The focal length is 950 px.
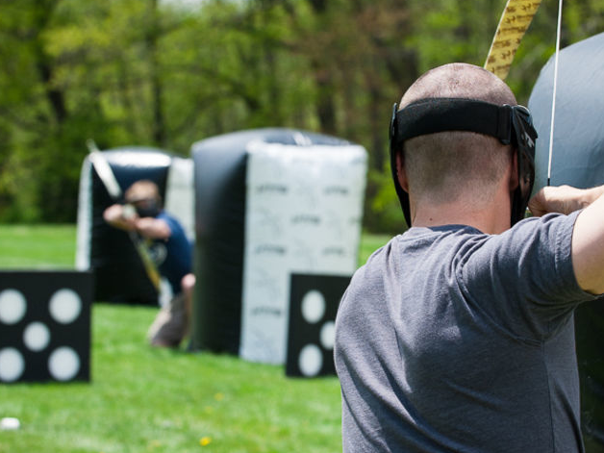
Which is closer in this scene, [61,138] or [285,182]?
[285,182]

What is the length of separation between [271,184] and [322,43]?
17.8 meters

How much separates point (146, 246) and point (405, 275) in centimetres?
902

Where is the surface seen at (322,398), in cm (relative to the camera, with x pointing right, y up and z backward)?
(17, -138, -760)

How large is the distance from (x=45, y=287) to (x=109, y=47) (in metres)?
23.8

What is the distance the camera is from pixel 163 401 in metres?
7.41

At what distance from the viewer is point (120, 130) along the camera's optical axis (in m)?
37.1

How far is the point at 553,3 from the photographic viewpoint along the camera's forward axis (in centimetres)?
1770

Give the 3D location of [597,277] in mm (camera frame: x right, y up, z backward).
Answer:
(530, -91, -1666)

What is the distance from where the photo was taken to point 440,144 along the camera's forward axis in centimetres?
200

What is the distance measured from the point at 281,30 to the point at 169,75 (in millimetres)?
4607

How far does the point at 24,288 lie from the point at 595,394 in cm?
558

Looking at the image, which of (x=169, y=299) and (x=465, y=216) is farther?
(x=169, y=299)

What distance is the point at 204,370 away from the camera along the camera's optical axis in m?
8.73

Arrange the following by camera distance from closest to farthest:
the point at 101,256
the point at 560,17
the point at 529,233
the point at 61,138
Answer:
1. the point at 529,233
2. the point at 560,17
3. the point at 101,256
4. the point at 61,138

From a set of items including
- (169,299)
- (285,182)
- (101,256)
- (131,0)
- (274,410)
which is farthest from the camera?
(131,0)

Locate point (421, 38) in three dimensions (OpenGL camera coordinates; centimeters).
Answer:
(313, 490, -2455)

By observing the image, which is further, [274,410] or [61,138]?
[61,138]

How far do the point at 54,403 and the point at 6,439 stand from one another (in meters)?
1.07

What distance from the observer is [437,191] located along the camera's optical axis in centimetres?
203

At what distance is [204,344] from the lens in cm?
961

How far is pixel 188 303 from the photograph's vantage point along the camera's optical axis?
10.2 meters

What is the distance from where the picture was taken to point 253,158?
9062 millimetres
